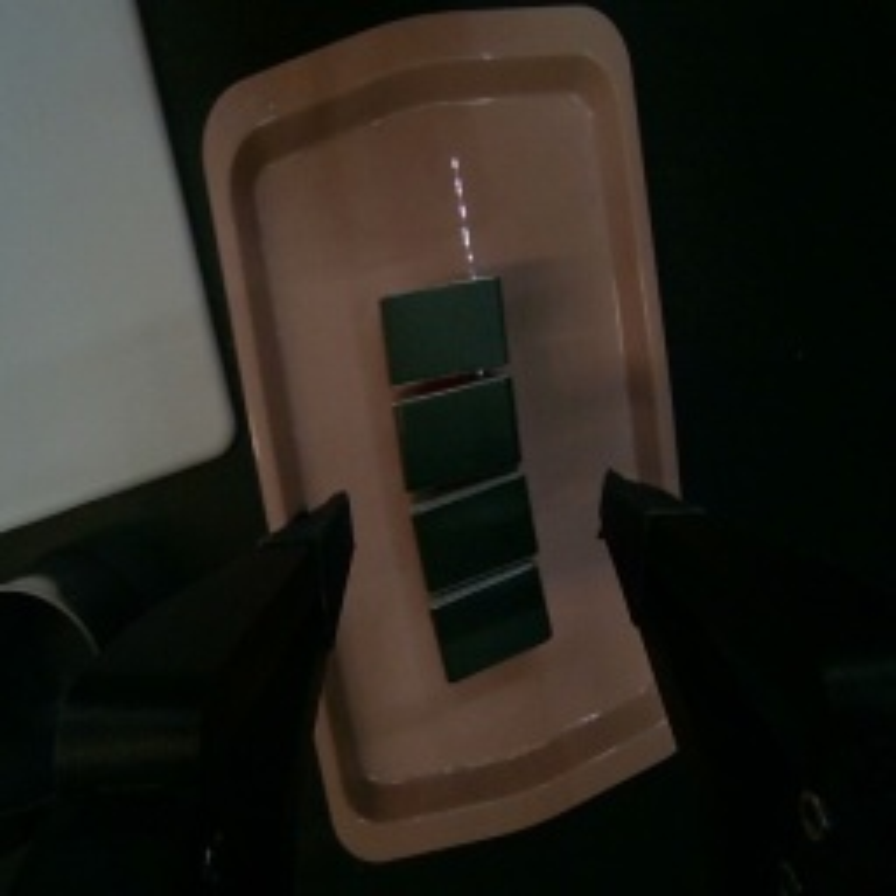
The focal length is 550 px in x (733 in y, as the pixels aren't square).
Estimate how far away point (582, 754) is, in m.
0.22
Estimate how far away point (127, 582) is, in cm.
19.8
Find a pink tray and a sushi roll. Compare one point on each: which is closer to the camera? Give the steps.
Pink tray: at (421, 180), depth ≈ 20.2 cm
Sushi roll: at (463, 474), depth ≈ 17.6 cm
Comparison: 17.6 < 20.2
Answer: sushi roll
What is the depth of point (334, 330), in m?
0.20
